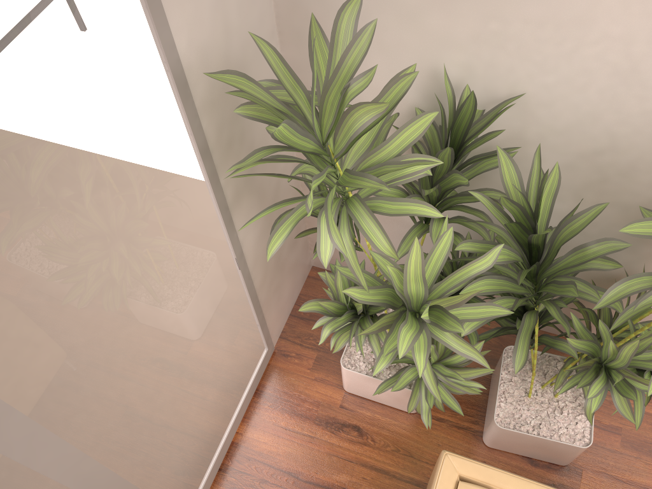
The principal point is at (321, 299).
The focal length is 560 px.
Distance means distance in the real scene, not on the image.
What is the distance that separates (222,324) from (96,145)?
113 centimetres

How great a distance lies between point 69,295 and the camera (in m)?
1.41

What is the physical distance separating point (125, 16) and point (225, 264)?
3.45ft

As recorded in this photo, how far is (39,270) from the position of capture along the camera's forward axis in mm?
1287

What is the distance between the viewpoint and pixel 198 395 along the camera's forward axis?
7.66 ft

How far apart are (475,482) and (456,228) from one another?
120 cm

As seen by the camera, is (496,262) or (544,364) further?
(544,364)

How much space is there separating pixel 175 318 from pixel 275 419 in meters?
1.16

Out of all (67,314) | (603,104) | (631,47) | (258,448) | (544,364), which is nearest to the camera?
(67,314)

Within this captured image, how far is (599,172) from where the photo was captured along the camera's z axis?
209cm

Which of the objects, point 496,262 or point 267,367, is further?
point 267,367

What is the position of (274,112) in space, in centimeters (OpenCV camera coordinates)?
(-13, -50, 152)

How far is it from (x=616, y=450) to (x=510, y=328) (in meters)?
0.94

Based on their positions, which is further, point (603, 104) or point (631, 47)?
point (603, 104)

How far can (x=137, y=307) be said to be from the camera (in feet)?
5.62

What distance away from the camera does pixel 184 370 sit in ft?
7.04

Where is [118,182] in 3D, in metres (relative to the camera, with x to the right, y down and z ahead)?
(-0.53, -0.30, 1.46)

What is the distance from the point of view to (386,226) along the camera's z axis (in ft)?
9.31

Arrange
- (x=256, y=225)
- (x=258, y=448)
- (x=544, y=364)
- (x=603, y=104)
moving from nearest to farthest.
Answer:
(x=603, y=104) < (x=256, y=225) < (x=544, y=364) < (x=258, y=448)

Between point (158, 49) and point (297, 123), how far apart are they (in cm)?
40

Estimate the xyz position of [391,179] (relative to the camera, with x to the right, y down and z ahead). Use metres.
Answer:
(0.20, -0.34, 1.60)

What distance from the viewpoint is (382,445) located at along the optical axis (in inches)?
111

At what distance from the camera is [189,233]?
1886mm
